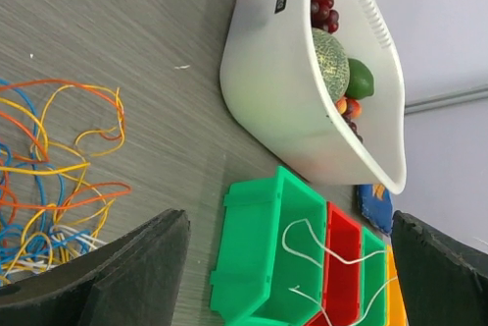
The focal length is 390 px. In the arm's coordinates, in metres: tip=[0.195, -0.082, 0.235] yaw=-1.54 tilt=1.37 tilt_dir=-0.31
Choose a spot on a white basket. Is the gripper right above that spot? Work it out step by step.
White basket: at (275, 95)
Going straight down, the gripper lands at: (25, 248)
Gap right in the image: about 0.191 m
Gap up in the image: about 0.180 m
Image right, in the arm's axes = (cos(yaw), sin(yaw)) = (cos(-1.54), sin(-1.54)) = (0.031, -1.000)
Image up, in the arm's axes = (-sin(yaw), cos(yaw)) = (1.000, 0.031)
Move = gap right * image right + gap up * image up = 0.191 * (0.031, -1.000) + 0.180 * (1.000, 0.031) = (0.186, -0.185) m
Target = tip + move = (0.195, -0.082) + (0.186, -0.185) = (0.381, -0.267) m
Distance to move = sqrt(0.186^2 + (-0.185)^2) = 0.262 m
Lined up (within 0.02 m)? 0.262 >= 0.02, so no
